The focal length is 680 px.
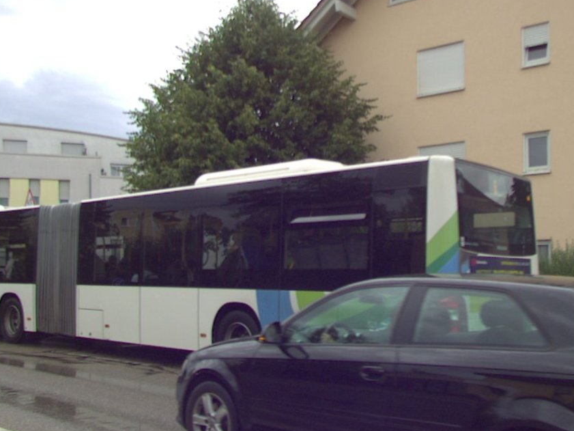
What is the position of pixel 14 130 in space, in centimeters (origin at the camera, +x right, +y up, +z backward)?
(-2006, 602, -5050)

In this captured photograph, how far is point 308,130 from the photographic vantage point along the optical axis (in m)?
18.0

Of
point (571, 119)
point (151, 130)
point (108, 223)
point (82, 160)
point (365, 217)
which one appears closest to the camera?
point (365, 217)

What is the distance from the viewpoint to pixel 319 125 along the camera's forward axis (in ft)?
58.9

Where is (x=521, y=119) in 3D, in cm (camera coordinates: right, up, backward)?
(616, 244, -1811)

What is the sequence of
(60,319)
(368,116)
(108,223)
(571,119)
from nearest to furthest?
1. (108,223)
2. (60,319)
3. (571,119)
4. (368,116)

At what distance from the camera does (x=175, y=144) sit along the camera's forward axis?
18147 mm

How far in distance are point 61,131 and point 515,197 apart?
4836 centimetres

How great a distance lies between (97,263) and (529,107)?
39.3 ft

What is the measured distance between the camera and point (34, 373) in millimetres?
13574

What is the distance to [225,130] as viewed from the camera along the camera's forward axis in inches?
687

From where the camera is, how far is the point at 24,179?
4820 centimetres

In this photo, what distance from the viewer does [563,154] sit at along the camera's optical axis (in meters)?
17.4

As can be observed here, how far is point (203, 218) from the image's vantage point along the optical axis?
1324 centimetres

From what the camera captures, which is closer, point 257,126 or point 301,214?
point 301,214

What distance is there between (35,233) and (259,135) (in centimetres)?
686

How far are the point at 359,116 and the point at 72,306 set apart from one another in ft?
32.3

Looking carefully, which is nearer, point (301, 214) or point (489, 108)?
point (301, 214)

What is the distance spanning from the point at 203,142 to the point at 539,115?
342 inches

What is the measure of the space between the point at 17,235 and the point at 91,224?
3942mm

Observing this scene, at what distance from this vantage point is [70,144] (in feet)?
170

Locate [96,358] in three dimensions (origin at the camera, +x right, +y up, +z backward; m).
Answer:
(-3.31, -2.42, -11.68)

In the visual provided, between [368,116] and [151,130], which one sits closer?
[151,130]
